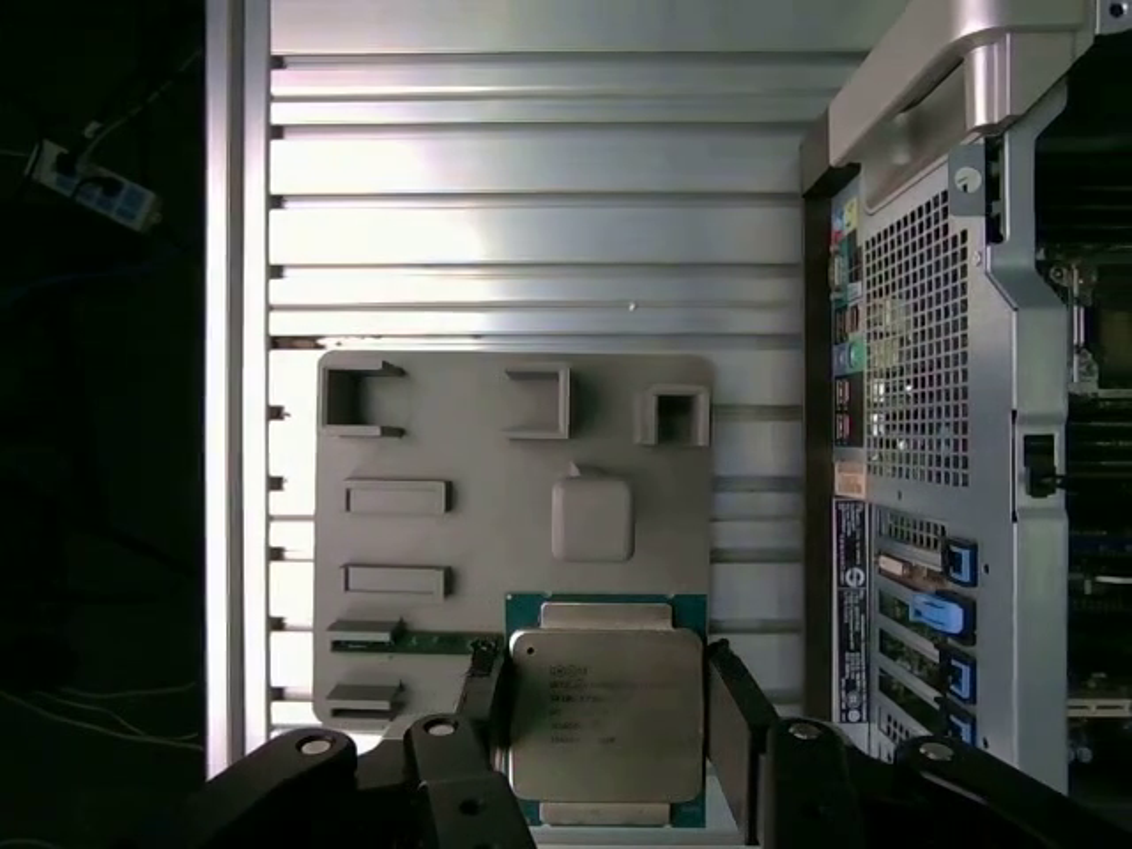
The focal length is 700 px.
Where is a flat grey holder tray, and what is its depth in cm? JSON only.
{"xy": [443, 533], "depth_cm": 38.5}
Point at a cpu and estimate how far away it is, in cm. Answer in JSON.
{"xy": [605, 713], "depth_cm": 15.1}
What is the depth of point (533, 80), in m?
0.39
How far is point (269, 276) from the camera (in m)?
0.40
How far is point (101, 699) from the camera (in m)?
1.24
